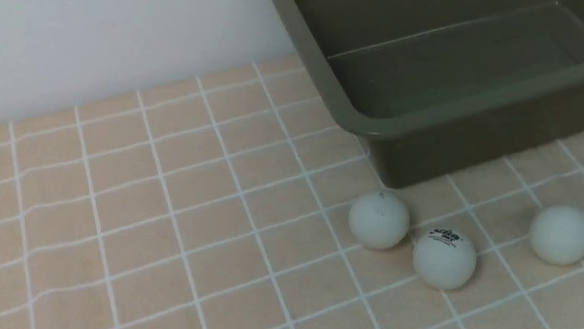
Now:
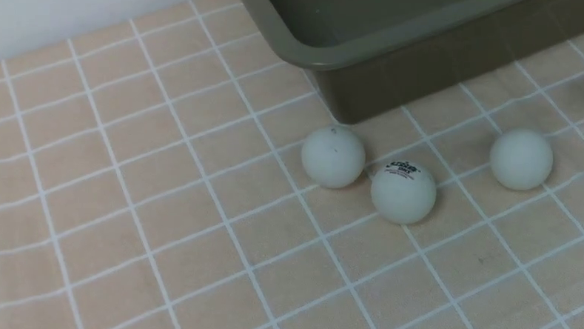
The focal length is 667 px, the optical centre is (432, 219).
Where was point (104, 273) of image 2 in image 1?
[153, 316]
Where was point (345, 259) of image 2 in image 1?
[383, 320]
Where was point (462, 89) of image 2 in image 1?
[506, 162]
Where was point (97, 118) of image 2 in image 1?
[158, 166]
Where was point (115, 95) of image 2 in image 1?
[177, 147]
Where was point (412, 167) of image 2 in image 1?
[455, 235]
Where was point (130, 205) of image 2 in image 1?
[182, 252]
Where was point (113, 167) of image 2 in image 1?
[169, 215]
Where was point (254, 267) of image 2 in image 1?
[295, 321]
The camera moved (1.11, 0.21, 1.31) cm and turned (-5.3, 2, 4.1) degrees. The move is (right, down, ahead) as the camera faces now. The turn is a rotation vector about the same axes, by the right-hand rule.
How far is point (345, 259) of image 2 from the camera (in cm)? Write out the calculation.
Match in image 1: (383, 320)
Lens distortion: small
Corrected for the turn = (383, 320) rotated by (5.3, -2, -4.1) degrees = (365, 262)
Shift in x = 365 - 345 = 20 px
Pixels from centre = 365 - 432 = -67 px
Depth = (focal length * move right - pixels from centre * move ahead) / shift = (667 * 1.11 - (-67) * 1.31) / 20 = (740.37 - (-87.77)) / 20 = 828.14 / 20 = 41.4 cm
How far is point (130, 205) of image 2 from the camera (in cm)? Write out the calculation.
Match in image 1: (182, 252)
Lens distortion: small
Corrected for the turn = (182, 252) rotated by (5.3, -2, -4.1) degrees = (156, 209)
Shift in x = 156 - 130 = 26 px
Pixels from centre = 156 - 432 = -276 px
Depth = (focal length * move right - pixels from centre * move ahead) / shift = (667 * 1.11 - (-276) * 1.31) / 26 = (740.37 - (-361.56)) / 26 = 1101.93 / 26 = 42.4 cm
